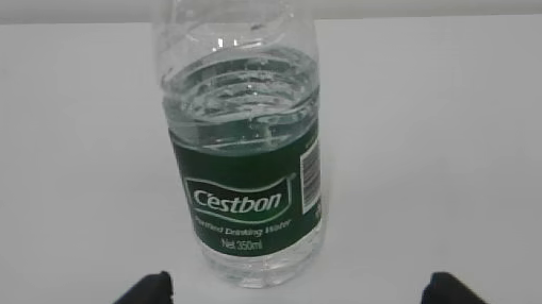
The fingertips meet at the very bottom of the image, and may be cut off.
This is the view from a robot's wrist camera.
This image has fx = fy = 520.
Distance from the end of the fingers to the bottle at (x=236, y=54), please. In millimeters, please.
93 millimeters
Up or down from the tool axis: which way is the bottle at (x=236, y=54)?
up
